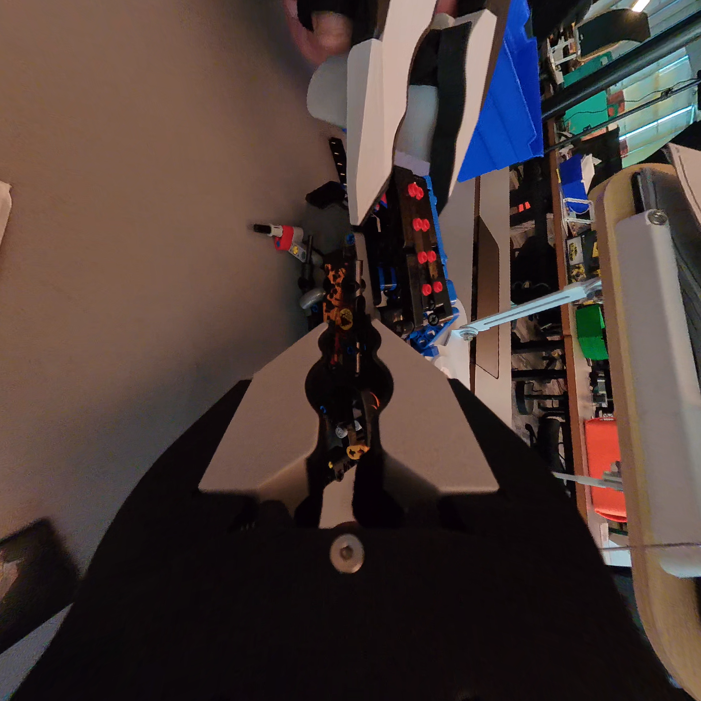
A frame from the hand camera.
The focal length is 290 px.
<question>Depth of the spot at pixel x=520, y=198 from the viewer (feet)? Round it.</question>
<answer>8 feet</answer>
<question>For this photo, is the spot at pixel x=517, y=298 or the spot at pixel x=338, y=162 closer to the camera?</question>
<answer>the spot at pixel x=338, y=162</answer>
<question>Determine whether the spot at pixel x=281, y=297 is positioned at a distance of less than 0.3 feet from the camera. (yes/no)</question>
<answer>no</answer>
<question>How far back from the lens is the spot at pixel x=511, y=191 (feet)? Round it.</question>
<answer>8 feet</answer>
<question>So how far is the spot at pixel x=338, y=162 from the spot at pixel x=517, y=298 (feet)? Round it.</question>
<answer>6 feet</answer>
<question>Distance of the spot at pixel x=588, y=390 from the lens (feet)? Round it.</question>
<answer>5 feet</answer>
<question>Measure how far the spot at pixel x=511, y=191 and the spot at pixel x=281, y=297 are from each other. Measure in feet. Round it.</question>
<answer>9 feet</answer>
<question>Report the point-to-point distance between the spot at pixel x=334, y=414 and the spot at pixel x=520, y=198. Measure in feet. Round it.</question>
<answer>9 feet</answer>
